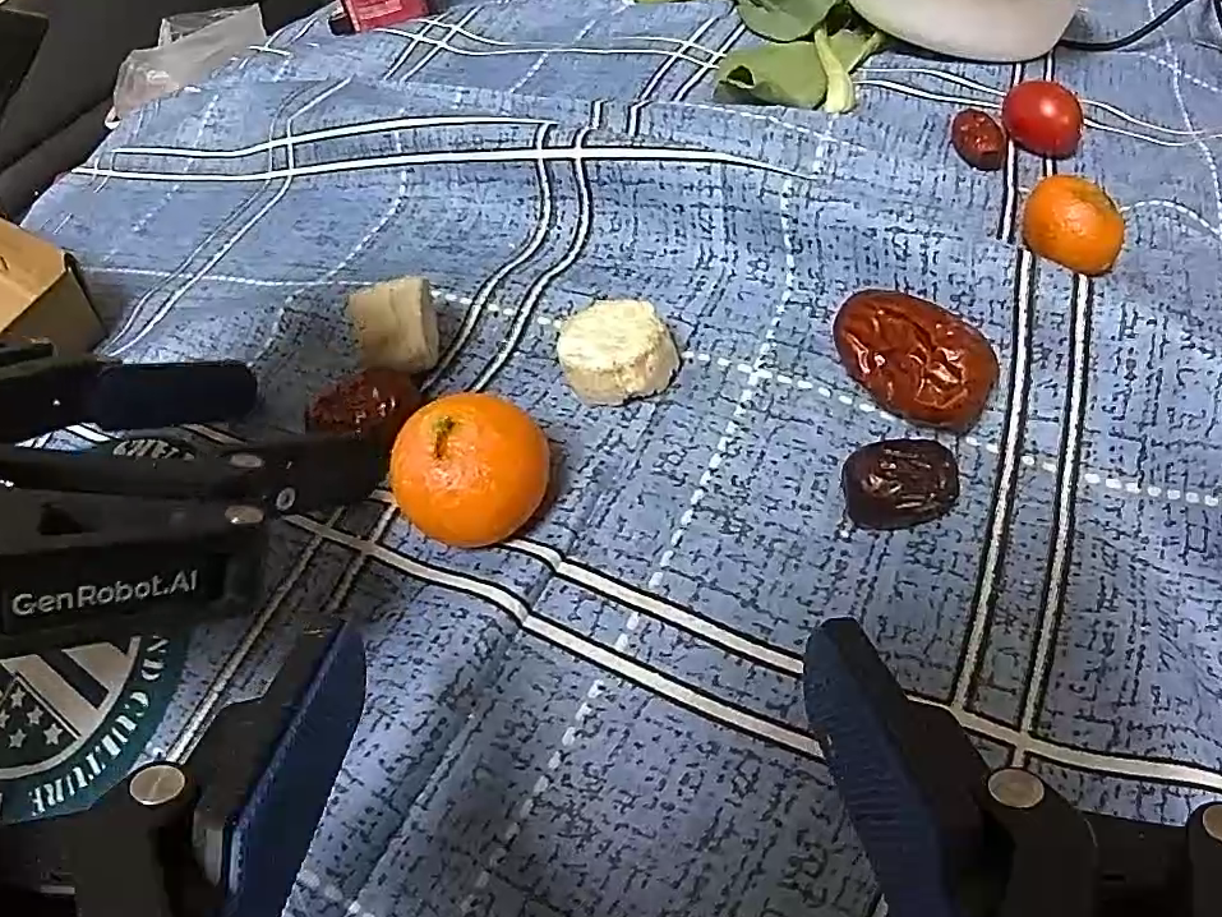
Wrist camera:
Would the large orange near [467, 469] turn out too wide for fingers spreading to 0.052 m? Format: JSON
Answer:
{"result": false}
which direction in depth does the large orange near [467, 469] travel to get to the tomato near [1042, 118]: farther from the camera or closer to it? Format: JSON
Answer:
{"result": "farther"}
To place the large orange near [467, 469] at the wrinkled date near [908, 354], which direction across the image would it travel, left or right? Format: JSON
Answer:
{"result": "right"}
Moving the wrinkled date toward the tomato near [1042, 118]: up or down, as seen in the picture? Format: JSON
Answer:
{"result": "up"}
